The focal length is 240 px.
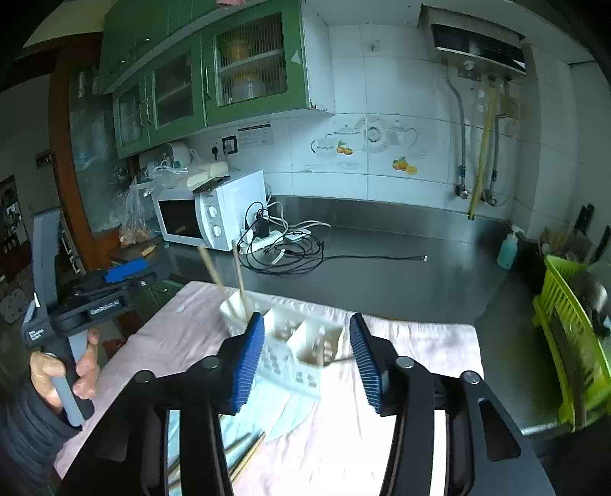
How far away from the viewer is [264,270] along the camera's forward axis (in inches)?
28.91

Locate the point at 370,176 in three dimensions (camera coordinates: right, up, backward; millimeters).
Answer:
(263, 331, -877)

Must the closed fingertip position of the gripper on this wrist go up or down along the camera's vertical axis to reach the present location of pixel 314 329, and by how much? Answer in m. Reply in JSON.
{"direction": "down", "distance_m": 0.068}

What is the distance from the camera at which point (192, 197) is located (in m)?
0.77

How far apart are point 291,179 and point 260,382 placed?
845 mm

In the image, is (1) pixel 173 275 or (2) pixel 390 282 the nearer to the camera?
(2) pixel 390 282

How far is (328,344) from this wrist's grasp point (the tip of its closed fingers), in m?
0.21

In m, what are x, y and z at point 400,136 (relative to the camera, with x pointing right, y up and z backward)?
(0.360, 0.465, -0.748)

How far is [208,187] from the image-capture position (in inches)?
28.51

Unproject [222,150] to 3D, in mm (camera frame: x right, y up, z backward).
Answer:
(-406, 539, -1028)

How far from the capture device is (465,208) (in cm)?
77.5

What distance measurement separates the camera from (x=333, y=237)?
0.91 meters

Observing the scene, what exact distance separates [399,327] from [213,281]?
1.831 feet

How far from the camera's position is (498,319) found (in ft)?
1.47

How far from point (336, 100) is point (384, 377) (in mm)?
953

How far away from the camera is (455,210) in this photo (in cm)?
79.9

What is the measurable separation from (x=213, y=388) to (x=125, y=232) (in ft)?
4.23

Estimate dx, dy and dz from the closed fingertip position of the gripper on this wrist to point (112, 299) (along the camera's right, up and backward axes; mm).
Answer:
(-159, 4, -15)

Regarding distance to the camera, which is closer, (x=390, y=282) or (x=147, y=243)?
(x=390, y=282)

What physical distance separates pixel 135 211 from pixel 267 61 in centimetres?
95.3

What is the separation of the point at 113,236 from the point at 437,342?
59.23 inches

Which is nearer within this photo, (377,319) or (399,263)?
(377,319)

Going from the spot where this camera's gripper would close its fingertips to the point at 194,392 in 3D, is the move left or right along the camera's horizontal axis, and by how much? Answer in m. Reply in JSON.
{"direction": "left", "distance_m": 0.037}

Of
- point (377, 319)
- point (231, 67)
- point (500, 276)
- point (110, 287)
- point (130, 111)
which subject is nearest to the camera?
point (110, 287)

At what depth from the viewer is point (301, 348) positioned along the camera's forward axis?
1.088 feet

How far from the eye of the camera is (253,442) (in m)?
0.28

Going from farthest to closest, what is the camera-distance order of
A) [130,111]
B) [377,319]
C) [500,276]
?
1. [130,111]
2. [500,276]
3. [377,319]
